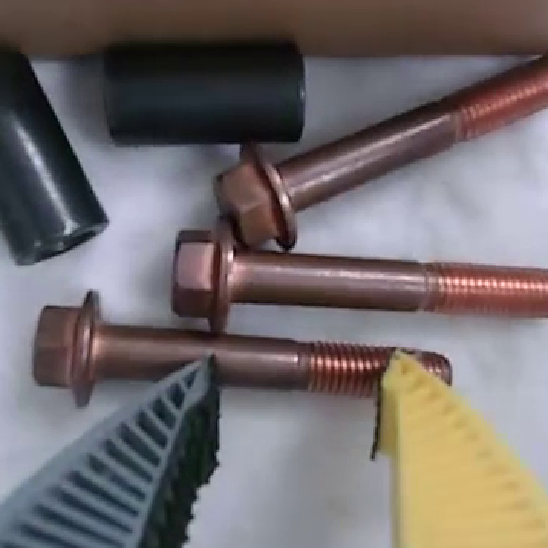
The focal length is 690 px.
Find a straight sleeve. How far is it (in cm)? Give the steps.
Position in the image: (207, 91)
Edges: (103, 95), (305, 92)
Size in pixels = sqrt((305 - 103)**2 + (95 - 92)**2) = 202 px
Real size ~ 4.7 cm
Distance = focal length * real size / size in pixels = 690 * 4.7 / 202 = 16.1 cm
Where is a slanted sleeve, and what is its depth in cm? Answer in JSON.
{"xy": [17, 158], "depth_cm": 15.7}
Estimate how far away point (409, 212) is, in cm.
18.4
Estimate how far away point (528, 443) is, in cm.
18.6
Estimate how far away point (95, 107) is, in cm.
17.8
